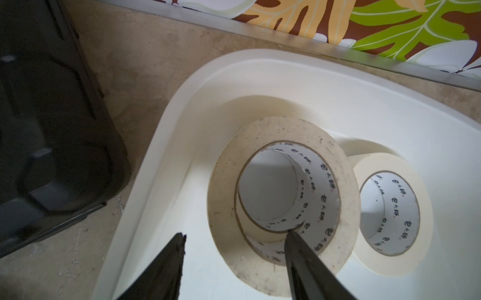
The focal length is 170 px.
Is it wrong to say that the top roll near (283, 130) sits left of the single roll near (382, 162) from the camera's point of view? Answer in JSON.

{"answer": "no"}

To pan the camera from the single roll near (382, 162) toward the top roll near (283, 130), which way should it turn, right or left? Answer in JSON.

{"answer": "left"}

